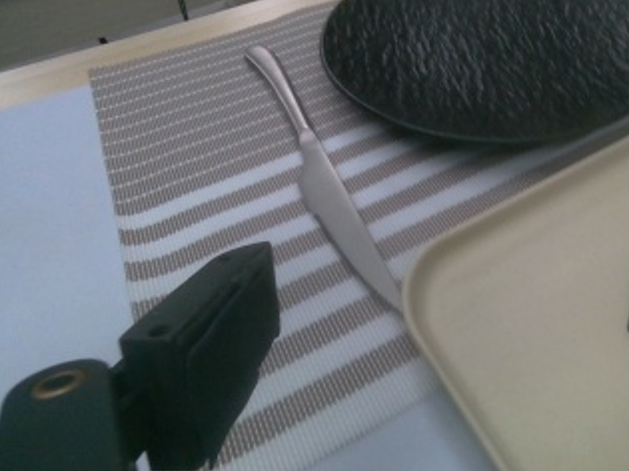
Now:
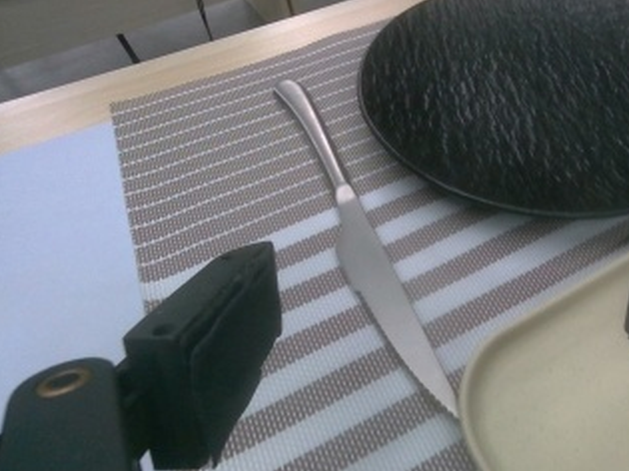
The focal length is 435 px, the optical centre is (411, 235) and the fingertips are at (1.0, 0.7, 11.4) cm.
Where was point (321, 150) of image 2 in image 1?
[287, 104]
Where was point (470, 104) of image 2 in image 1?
[425, 61]
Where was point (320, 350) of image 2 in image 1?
[281, 265]
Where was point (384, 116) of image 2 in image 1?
[344, 69]
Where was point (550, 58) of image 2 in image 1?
[500, 22]
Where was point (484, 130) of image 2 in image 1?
[437, 82]
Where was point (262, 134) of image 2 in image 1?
[233, 93]
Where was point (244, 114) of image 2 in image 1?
[216, 77]
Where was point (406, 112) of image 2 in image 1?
[365, 67]
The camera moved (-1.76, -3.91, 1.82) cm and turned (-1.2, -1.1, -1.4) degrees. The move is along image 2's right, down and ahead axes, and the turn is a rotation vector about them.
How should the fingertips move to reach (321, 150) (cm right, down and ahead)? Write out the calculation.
Match in image 1: (287, 104)
Lens distortion: small
Without the rotation = (287, 104) rotated by (1.2, 1.1, 1.4) degrees = (299, 92)
Shift in y = 92 - 150 = -58 px
Pixels from centre = 92 - 235 = -143 px
Depth = (focal length × move down - pixels from centre × move ahead) / shift = (435 × (-3.91) - (-143) × 1.82) / (-58) = (-1700.85 - (-260.26)) / (-58) = -1440.59 / (-58) = 24.8 cm
Right of the camera = (x - centre x) × depth / focal length = (321 - 411) × 24.8 / 435 = -5.1 cm
Down from the camera = (y - centre y) × depth / focal length = (150 - 235) × 24.8 / 435 = -4.8 cm
From the fingertips = (right, down, depth) - fingertips = (-5.1, -4.8, 24.8) - (1.0, 0.7, 11.4) = (-6.1, -5.5, 13.4) cm
Between the fingers? no
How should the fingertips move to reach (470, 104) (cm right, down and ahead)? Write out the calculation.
Match in image 1: (425, 61)
Lens distortion: small
Without the rotation = (425, 61) rotated by (1.2, 1.1, 1.4) degrees = (438, 51)
Shift in y = 51 - 104 = -53 px
Pixels from centre = 51 - 235 = -184 px
Depth = (focal length × move down - pixels from centre × move ahead) / shift = (435 × (-3.91) - (-184) × 1.82) / (-53) = (-1700.85 - (-334.88)) / (-53) = -1365.97 / (-53) = 25.8 cm
Right of the camera = (x - centre x) × depth / focal length = (470 - 411) × 25.8 / 435 = 3.5 cm
Down from the camera = (y - centre y) × depth / focal length = (104 - 235) × 25.8 / 435 = -7.8 cm
From the fingertips = (right, down, depth) - fingertips = (3.5, -7.8, 25.8) - (1.0, 0.7, 11.4) = (2.5, -8.5, 14.4) cm
Between the fingers? no
